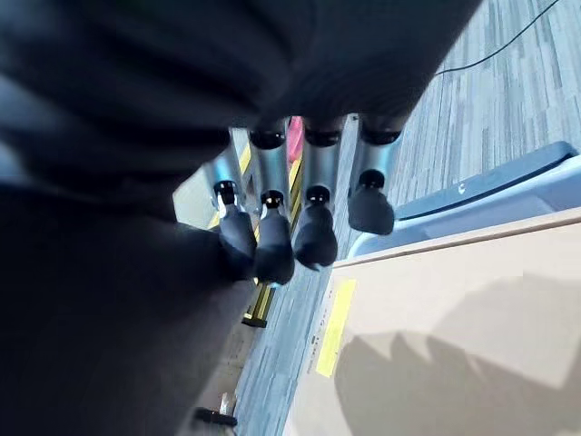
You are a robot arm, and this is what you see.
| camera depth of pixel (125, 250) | 71 millimetres |
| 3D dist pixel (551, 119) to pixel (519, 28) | 452 millimetres |
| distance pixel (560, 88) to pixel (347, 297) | 914 millimetres |
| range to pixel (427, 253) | 288 millimetres |
